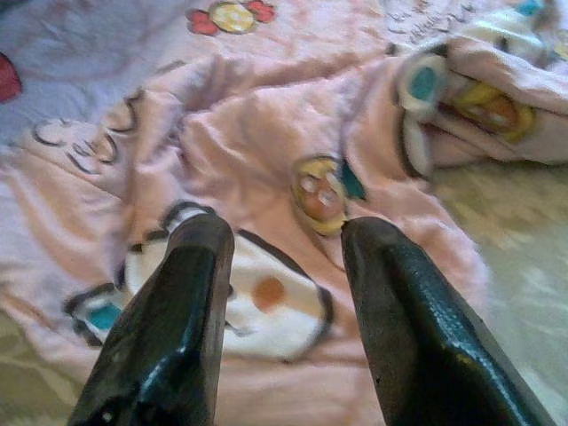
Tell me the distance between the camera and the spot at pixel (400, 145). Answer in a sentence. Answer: It's 30.4 cm away.
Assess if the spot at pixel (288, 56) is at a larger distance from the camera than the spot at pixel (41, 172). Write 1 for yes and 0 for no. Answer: 1
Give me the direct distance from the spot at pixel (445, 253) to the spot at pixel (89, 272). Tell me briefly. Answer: Around 27.1 cm.
